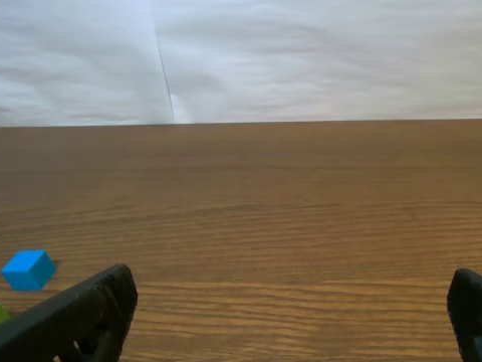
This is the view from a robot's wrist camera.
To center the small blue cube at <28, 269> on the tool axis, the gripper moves 24.3cm left and 13.7cm down.
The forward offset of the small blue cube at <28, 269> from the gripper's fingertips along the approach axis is 14.9cm.
